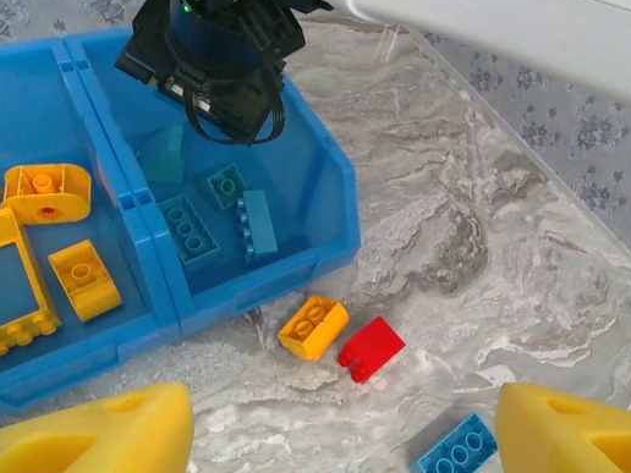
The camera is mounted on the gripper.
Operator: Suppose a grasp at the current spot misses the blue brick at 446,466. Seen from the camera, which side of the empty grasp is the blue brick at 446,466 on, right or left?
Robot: Right.
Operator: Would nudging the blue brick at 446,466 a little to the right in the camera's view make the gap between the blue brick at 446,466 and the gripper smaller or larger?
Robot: Larger.
